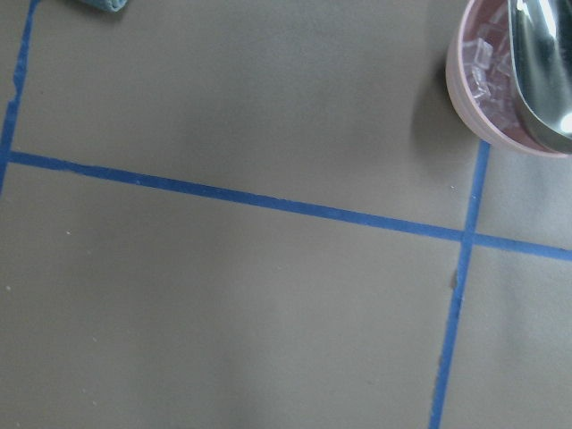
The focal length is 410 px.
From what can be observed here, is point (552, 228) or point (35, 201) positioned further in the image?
point (552, 228)

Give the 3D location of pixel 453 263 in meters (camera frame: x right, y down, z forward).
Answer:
(0.144, 0.043, 0.358)

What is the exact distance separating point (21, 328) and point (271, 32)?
0.324 m

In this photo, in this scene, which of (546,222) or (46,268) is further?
(546,222)

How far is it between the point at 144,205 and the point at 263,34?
177 millimetres

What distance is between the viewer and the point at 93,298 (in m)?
0.343

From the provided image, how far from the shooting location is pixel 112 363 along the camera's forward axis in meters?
0.344

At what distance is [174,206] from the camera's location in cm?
34.7

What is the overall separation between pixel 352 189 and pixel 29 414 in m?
0.328

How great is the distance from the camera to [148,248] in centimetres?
34.5

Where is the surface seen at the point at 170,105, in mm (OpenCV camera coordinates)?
(-98, -90, 348)

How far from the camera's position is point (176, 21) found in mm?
350

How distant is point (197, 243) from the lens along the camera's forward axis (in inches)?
13.68

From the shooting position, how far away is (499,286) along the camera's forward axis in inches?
14.18

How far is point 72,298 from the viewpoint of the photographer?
342mm

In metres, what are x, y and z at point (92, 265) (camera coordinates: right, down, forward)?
(-0.162, 0.044, 0.343)

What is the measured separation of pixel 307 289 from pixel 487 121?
0.189 m

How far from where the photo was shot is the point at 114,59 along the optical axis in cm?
34.6

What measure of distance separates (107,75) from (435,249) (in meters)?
0.315

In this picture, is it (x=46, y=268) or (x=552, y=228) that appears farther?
(x=552, y=228)

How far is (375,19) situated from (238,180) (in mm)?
184
